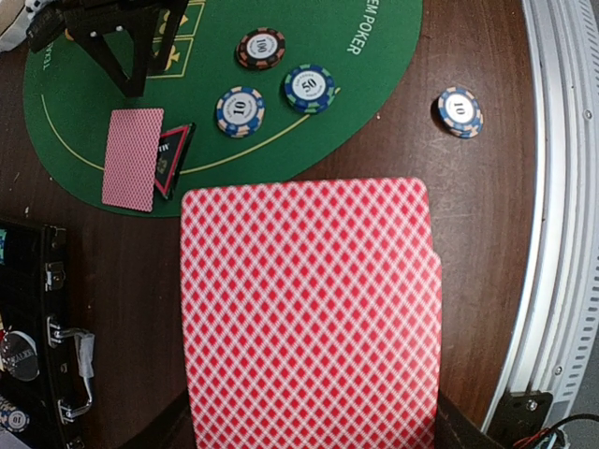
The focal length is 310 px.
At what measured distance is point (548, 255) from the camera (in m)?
0.240

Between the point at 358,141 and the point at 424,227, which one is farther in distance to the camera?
the point at 358,141

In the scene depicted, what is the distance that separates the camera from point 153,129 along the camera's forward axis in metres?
0.234

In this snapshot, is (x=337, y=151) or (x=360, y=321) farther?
(x=337, y=151)

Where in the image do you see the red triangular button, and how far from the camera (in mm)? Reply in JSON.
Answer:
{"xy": [173, 162], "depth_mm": 239}

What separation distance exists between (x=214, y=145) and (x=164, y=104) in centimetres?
6.8

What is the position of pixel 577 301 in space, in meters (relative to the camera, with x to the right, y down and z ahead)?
(0.278, 0.070, 0.238)

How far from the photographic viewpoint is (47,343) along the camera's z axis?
219 millimetres

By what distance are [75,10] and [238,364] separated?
0.729 ft

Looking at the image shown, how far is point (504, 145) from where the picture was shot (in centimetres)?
24.1

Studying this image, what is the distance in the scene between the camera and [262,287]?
72 millimetres

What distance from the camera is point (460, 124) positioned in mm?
233

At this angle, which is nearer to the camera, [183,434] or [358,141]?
[183,434]

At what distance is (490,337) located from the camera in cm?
24.6

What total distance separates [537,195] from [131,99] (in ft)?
1.297

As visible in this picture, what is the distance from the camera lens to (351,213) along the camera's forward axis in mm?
74

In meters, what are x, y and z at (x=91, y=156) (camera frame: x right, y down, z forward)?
(-0.212, -0.076, 0.253)

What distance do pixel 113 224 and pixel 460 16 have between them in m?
0.394
